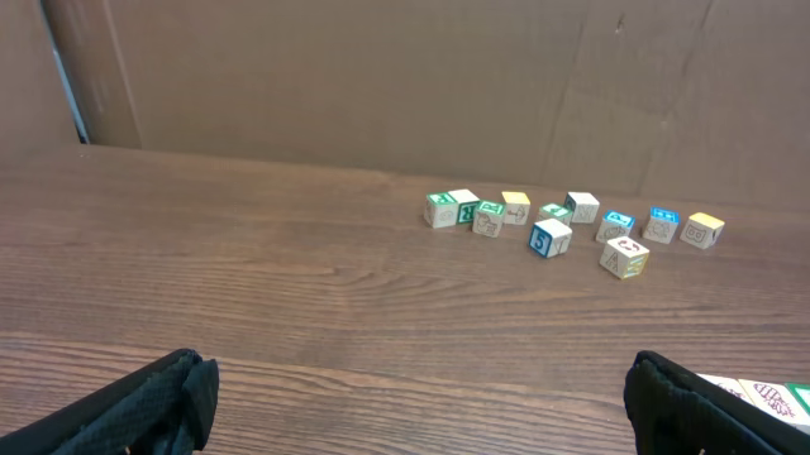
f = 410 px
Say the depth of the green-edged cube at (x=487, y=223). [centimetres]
47.1 cm
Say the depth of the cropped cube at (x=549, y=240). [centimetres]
43.7 cm
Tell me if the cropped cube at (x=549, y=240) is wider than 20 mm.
yes
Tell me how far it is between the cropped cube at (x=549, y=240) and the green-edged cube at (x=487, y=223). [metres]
0.071 m
